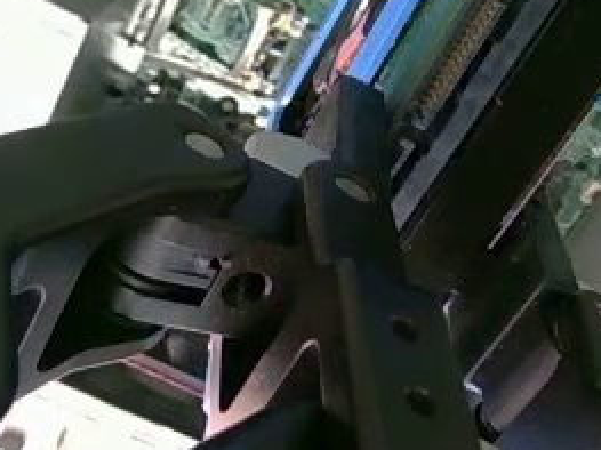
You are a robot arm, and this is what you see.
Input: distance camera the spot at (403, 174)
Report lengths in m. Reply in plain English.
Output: I'd say 0.14 m.
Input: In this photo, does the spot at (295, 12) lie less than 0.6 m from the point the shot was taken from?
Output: Yes
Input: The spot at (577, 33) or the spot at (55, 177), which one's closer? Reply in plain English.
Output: The spot at (55, 177) is the nearer one.
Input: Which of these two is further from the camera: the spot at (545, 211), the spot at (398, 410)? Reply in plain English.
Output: The spot at (545, 211), it's more distant.
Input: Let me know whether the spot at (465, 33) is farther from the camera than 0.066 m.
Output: Yes
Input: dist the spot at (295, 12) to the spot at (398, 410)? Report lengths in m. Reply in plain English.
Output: It's about 0.38 m.
